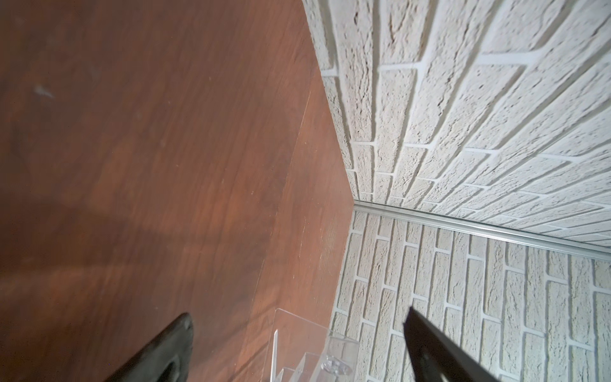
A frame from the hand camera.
Prompt: How much farther away does the spot at x=434, y=247 sit than the spot at x=139, y=160 (mm)? No need to be exact.
Response: 627

Prompt: How much farther away does the spot at x=405, y=279 sit than the spot at x=114, y=309 (mm)? No need to be exact.
Response: 630

Prompt: How much farther away does the spot at x=293, y=245 sit than the spot at x=212, y=359 (mm)? No need to be exact.
Response: 116

Prompt: The spot at x=254, y=134 — depth (mm)? No need to be exact.
Response: 163

Prompt: Straight-line distance, the spot at x=212, y=359 to the spot at x=405, y=279 (mm)? No need to be exact.
Response: 716

Prompt: What's the as-the-crow-flies distance from the spot at x=254, y=134 to the spot at x=434, y=247 (mm)? No need to be exact.
Response: 764

